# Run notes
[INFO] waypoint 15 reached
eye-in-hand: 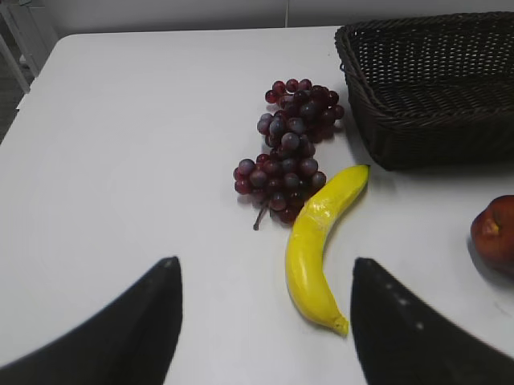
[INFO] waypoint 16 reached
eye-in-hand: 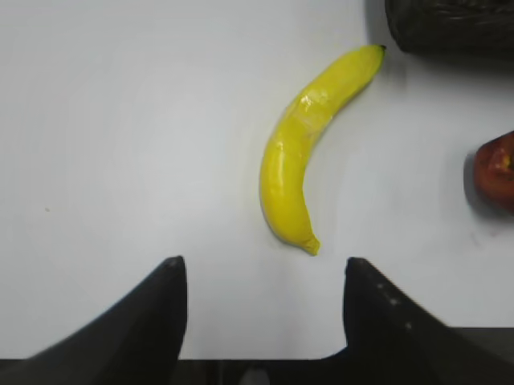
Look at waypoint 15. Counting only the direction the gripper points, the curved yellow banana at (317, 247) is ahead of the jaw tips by 20.9 cm.
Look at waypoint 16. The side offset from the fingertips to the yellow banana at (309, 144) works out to 3.4 cm right.
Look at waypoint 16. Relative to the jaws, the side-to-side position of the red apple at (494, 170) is 17.4 cm right.
